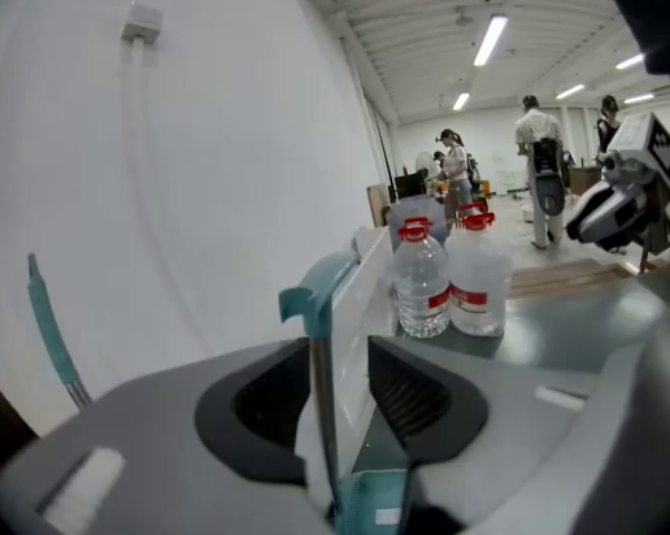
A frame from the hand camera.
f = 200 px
the spot at pixel 248,234 depth (from camera): 47 cm
farther item, the white wall at pixel 183,174 vs the spot at pixel 226,257: The spot at pixel 226,257
estimated depth of the spot at pixel 169,175: 28 cm
the spot at pixel 388,166 camera range: 344 cm
